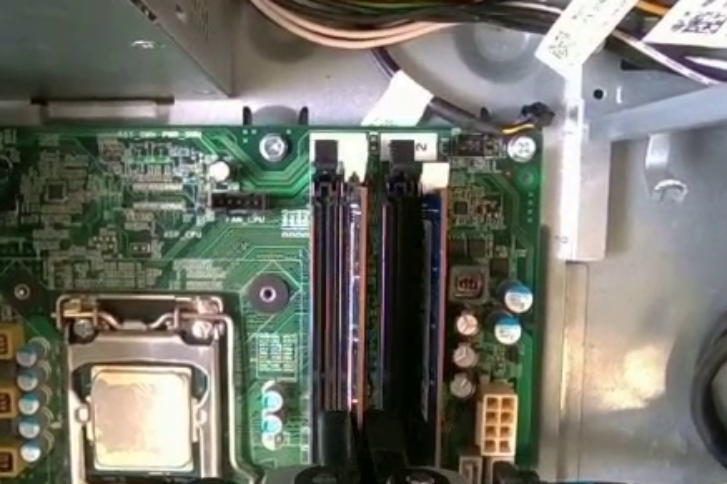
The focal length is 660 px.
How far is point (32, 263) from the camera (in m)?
0.198
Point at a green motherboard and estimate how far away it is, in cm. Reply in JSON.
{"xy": [59, 323], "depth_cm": 19.5}
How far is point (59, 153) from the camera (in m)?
0.195
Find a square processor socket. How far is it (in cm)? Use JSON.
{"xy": [138, 403], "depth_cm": 19.7}
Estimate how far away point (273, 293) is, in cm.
19.7
